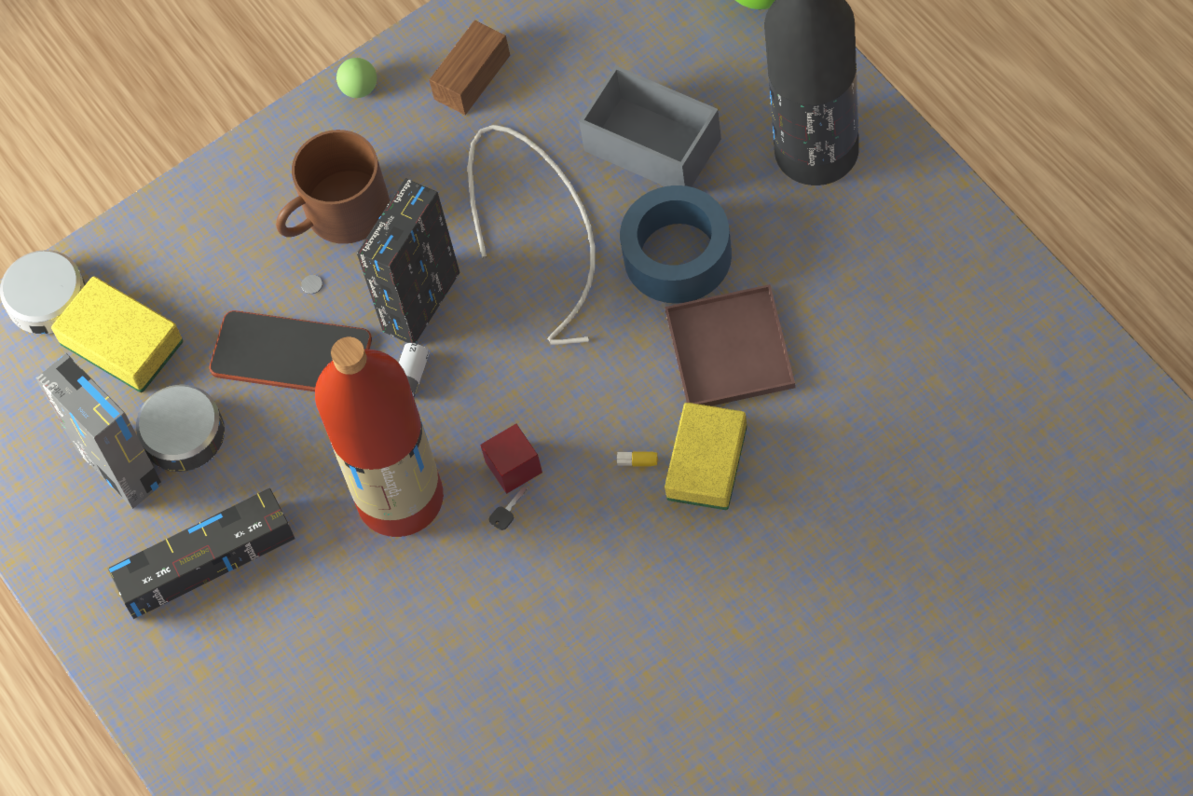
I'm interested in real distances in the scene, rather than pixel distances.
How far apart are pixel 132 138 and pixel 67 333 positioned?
116.1 cm

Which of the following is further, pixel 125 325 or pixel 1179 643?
pixel 125 325

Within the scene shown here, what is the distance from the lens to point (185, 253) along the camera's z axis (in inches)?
124.69

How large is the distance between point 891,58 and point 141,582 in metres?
1.603

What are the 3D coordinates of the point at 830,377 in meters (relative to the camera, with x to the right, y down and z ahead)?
(0.234, -0.021, 3.030)

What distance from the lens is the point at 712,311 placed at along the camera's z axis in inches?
120.98

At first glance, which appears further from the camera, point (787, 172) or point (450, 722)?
point (787, 172)

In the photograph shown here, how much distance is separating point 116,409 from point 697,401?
1.888 ft

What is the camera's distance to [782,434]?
300.6 centimetres

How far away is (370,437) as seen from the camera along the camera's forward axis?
2799 mm

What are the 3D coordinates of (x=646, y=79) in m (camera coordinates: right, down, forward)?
(0.052, -0.330, 3.140)

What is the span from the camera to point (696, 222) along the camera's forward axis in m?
3.112

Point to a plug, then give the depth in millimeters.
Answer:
(637, 459), 2994 millimeters

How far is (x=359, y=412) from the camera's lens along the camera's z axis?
2.776 metres

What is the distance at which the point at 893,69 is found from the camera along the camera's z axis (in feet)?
13.598

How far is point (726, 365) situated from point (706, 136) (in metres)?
0.250

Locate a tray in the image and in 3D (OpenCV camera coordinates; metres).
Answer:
(730, 347), at (0.135, -0.051, 3.053)

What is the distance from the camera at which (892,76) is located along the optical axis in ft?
13.580
